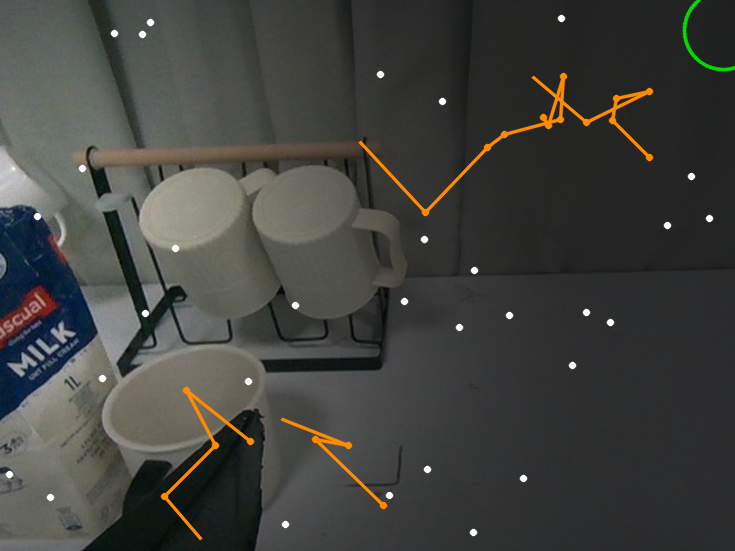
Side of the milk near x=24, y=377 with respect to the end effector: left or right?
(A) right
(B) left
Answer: (B)
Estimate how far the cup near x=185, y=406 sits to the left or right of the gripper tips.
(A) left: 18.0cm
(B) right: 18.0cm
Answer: (A)
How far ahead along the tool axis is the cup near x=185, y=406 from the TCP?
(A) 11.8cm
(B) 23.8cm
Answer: (B)
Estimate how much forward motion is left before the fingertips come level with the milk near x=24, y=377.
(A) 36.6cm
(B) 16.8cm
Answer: (B)
